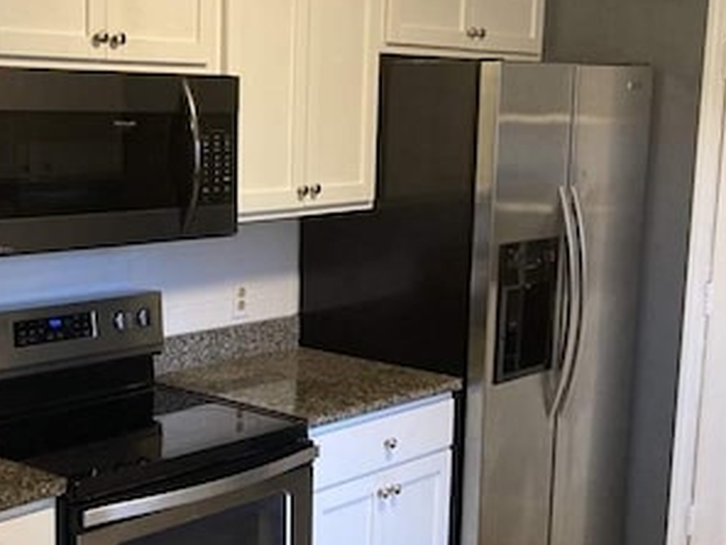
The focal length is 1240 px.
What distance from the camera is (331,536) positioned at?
315 cm

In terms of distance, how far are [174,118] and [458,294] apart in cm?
102

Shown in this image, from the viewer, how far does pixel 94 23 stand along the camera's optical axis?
2.66 m

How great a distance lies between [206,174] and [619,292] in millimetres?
1599

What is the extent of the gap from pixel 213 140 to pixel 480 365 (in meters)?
1.04

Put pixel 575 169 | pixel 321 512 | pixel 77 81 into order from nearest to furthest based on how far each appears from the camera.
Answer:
pixel 77 81 → pixel 321 512 → pixel 575 169

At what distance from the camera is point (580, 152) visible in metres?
3.68

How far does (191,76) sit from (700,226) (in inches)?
71.9

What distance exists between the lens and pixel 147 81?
2.78 metres

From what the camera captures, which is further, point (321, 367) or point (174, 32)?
point (321, 367)

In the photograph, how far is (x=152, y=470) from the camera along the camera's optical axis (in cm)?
259

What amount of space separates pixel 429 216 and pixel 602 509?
1.22 meters

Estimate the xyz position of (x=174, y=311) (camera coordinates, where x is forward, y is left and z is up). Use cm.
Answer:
(344, 53, -11)

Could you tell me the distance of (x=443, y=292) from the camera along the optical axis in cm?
349

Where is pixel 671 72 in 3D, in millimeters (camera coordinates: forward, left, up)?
(3960, -948, 620)

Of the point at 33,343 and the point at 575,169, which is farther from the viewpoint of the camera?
the point at 575,169

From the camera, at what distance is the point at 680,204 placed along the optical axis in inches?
157

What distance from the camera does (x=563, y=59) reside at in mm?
4173

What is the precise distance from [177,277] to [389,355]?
676mm

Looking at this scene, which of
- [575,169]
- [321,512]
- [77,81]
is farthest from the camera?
[575,169]

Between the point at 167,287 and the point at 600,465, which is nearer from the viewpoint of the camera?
the point at 167,287

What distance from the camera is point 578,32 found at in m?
4.12

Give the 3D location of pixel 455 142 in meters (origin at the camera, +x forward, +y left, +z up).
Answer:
(3.41, -0.25, 0.35)
